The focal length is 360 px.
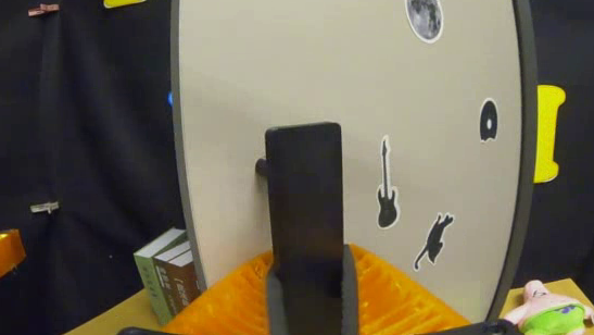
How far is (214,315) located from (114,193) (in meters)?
0.911

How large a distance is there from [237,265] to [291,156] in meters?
0.057

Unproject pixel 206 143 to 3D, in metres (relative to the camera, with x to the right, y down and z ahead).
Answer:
(-0.031, -0.009, 0.118)

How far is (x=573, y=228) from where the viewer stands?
0.873 m

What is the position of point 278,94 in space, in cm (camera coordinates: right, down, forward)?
(-0.7, -3.2, 13.2)

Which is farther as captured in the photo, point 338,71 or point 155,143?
point 155,143

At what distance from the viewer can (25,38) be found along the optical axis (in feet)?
2.365

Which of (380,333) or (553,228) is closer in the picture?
(380,333)

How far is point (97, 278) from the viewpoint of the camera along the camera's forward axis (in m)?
0.944

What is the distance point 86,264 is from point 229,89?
110.5 centimetres

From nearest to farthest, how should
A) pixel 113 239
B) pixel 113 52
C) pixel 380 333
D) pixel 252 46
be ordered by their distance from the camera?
pixel 380 333
pixel 252 46
pixel 113 52
pixel 113 239

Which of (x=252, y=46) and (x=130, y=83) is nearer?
(x=252, y=46)

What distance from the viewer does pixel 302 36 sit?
13.2 centimetres

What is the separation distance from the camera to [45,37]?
2.410 ft

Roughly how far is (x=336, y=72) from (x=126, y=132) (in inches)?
32.82

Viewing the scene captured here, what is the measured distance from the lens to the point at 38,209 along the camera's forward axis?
0.853 m

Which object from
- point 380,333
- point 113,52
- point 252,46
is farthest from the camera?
point 113,52

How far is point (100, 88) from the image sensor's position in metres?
0.798

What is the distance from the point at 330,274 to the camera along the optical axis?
0.128 metres

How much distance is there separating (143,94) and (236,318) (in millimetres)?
839

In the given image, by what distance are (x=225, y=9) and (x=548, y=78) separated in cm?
94.6

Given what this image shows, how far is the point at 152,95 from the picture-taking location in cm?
80.9

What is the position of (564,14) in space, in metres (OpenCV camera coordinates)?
(0.751, -0.424, 0.670)
